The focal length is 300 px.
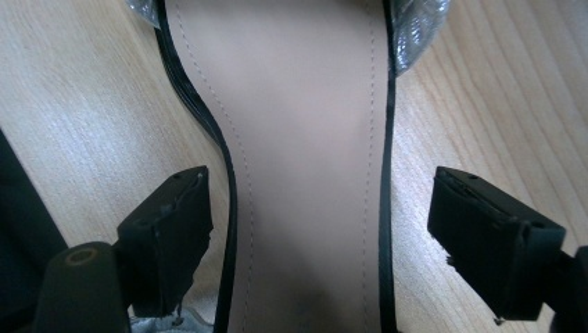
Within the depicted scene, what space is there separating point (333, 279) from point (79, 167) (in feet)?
0.365

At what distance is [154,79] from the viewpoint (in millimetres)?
118

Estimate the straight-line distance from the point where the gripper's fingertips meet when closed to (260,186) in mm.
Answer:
24

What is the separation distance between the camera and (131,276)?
0.211 ft

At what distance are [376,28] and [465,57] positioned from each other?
0.128ft

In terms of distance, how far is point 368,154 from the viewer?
12.2cm

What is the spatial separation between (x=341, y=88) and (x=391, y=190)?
0.153 ft

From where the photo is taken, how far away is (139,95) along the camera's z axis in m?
0.118

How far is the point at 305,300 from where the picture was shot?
123mm

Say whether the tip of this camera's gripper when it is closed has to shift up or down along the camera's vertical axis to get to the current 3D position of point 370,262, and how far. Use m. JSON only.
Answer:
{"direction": "down", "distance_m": 0.033}

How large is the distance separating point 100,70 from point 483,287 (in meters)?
0.146

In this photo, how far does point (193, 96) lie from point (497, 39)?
126 millimetres

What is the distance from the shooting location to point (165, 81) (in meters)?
0.118

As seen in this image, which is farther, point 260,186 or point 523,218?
point 260,186

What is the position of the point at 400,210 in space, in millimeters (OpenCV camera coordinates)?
(44, 18, 125)

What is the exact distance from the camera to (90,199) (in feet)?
0.391

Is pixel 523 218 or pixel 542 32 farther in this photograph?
pixel 542 32

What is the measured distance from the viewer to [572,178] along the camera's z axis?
0.127m

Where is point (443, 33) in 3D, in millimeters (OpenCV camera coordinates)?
(61, -54, 122)

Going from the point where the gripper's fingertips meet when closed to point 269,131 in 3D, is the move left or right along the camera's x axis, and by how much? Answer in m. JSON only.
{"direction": "left", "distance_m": 0.018}

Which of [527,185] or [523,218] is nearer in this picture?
[523,218]

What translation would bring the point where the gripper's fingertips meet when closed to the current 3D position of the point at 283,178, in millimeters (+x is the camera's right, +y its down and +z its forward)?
(-13, -2, 9)

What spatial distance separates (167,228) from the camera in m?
0.067

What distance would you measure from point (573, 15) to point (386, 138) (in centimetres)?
9.3

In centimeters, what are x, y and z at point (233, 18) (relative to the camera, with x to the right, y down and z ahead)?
(-2.3, -5.8, 11.8)
